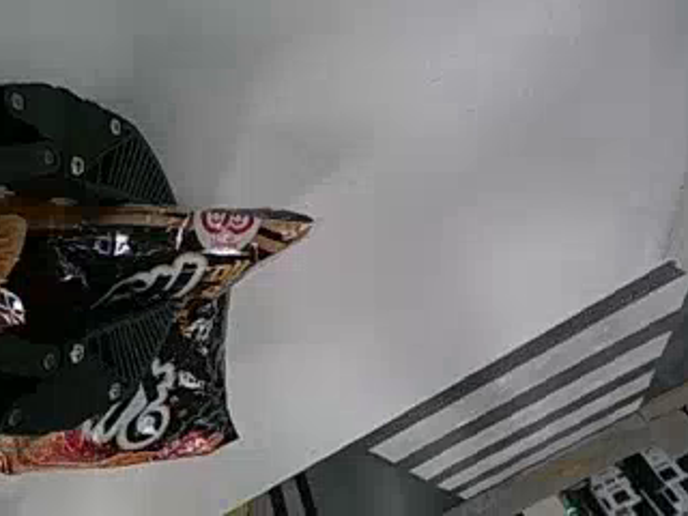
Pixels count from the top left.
How far does the surface at (327, 422) sit from the surface at (295, 181)?
A) 12.7 inches B) 21.3 inches
Answer:
A
Depth-wise, the surface at (646, 409) or the surface at (327, 422): which comes first?
A) the surface at (646, 409) B) the surface at (327, 422)
Answer:
B
Is the surface at (364, 104) nearer to the camera than the surface at (484, 431), or the other way round?
A) the surface at (364, 104) B) the surface at (484, 431)
Answer:
A
The surface at (295, 181) vs the surface at (388, 299): is the first one nearer the camera?
A) No B) Yes
Answer:
B
How far does the surface at (400, 115) lie from the point of view of this shot?
A) 19.4 inches B) 2.5 inches C) 9.8 inches D) 4.9 inches
Answer:
C
Quick check: how far is the surface at (400, 115) from the surface at (388, 299)?
A) 9.1 inches B) 6.4 inches C) 18.3 inches D) 12.9 inches
Answer:
B
